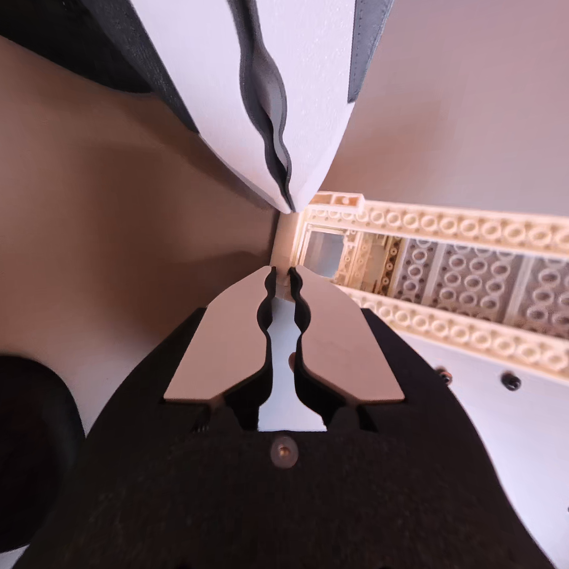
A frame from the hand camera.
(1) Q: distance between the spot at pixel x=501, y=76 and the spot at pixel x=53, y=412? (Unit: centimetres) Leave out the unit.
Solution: 35.6
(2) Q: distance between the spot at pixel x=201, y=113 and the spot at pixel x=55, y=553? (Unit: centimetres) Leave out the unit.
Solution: 11.8
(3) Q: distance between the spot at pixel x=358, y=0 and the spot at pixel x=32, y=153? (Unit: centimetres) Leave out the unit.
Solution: 19.5
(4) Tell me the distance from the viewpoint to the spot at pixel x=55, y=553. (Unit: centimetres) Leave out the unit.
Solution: 4.0
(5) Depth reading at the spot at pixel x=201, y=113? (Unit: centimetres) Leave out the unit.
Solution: 8.8
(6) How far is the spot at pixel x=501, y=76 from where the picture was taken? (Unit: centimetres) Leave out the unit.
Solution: 15.2
